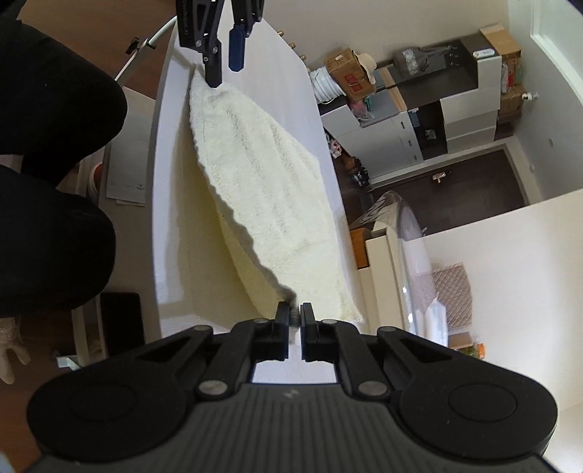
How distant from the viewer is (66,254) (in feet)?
0.72

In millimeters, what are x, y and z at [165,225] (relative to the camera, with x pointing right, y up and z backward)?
(-84, 13, -164)

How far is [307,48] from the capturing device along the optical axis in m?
1.72

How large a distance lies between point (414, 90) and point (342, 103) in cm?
78.1

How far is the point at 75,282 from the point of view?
23.5 cm

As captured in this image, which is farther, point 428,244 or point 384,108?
point 384,108

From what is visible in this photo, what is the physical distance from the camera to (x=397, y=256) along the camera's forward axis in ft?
1.40

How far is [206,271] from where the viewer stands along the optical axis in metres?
0.19

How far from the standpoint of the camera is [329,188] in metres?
0.46

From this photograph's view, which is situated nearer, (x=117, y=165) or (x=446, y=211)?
(x=117, y=165)

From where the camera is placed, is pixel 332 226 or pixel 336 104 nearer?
pixel 332 226

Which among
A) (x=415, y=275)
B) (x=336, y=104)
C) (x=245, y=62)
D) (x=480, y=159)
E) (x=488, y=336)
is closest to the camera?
(x=245, y=62)

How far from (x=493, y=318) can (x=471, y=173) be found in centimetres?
220.6

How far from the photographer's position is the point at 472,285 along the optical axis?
59.54 inches

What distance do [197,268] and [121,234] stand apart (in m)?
0.36

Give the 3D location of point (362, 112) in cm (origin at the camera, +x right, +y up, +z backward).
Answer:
(61.2, 119.1, -215.6)

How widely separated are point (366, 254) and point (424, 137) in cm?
318.2

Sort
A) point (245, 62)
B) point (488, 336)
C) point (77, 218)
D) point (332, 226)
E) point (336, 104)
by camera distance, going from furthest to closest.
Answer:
point (336, 104)
point (488, 336)
point (332, 226)
point (245, 62)
point (77, 218)

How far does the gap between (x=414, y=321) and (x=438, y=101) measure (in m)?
2.48

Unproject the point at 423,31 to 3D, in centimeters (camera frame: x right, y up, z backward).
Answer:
(106.5, 177.1, -150.3)

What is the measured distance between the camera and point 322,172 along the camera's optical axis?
0.45 m

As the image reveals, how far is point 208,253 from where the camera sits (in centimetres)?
19.2

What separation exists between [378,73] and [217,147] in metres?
2.51
